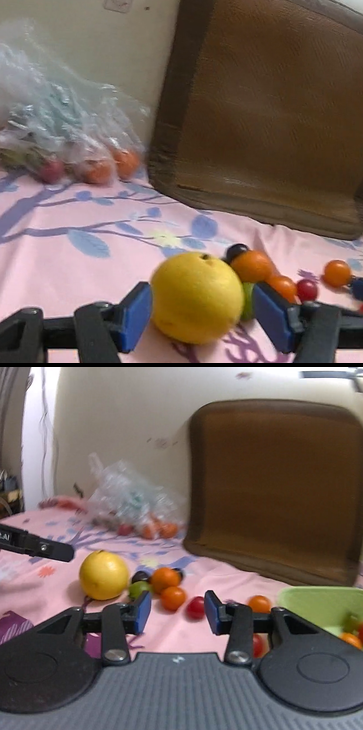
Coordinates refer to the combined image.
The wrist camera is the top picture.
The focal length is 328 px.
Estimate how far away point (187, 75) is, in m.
0.390
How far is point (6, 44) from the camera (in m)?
0.290
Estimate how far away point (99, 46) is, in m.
0.355
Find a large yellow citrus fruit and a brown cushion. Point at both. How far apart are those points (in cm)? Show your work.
Large yellow citrus fruit: at (196, 298), depth ≈ 18.3 cm
Brown cushion: at (280, 104), depth ≈ 42.3 cm
Offset across the image ≈ 22.3 cm
Depth offset = 42.3 - 18.3 = 24.0 cm
Distance = √(offset across the image² + depth offset²) = √(22.3² + 24.0²) = 32.8 cm
